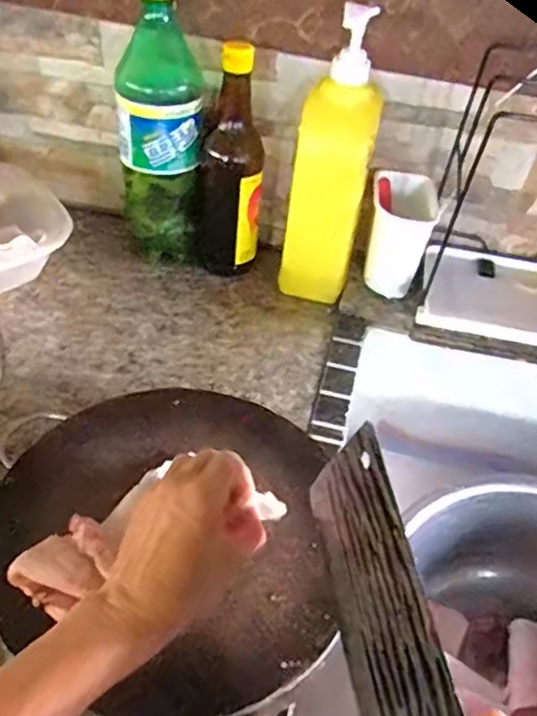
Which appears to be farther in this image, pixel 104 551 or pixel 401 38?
pixel 401 38

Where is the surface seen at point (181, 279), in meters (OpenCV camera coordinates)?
(-0.098, -0.088, 0.713)

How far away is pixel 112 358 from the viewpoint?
61.5 cm

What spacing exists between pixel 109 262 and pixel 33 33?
0.249 meters

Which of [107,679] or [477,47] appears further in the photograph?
[477,47]

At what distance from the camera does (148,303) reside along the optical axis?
26.73 inches

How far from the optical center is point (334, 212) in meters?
0.642

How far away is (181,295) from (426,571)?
386mm

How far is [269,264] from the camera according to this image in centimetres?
74.6

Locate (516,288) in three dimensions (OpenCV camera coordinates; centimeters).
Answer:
(25.7, -7.2, 66.5)

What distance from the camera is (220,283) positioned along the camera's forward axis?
0.710 m

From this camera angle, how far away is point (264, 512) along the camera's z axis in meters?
0.437

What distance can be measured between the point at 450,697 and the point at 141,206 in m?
0.552

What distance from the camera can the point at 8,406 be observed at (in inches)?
21.90

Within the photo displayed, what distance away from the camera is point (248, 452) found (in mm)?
520

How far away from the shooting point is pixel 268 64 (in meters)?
0.630

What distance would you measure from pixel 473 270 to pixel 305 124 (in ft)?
0.786

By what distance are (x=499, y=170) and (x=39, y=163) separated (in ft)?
1.681

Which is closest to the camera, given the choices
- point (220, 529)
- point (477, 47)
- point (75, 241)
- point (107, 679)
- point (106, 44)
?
point (107, 679)

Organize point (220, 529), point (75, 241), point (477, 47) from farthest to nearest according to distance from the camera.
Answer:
point (75, 241)
point (477, 47)
point (220, 529)

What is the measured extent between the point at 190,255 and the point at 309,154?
18.9 centimetres

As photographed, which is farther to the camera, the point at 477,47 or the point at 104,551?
the point at 477,47

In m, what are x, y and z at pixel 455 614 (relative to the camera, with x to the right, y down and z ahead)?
(0.190, 0.260, 0.644)
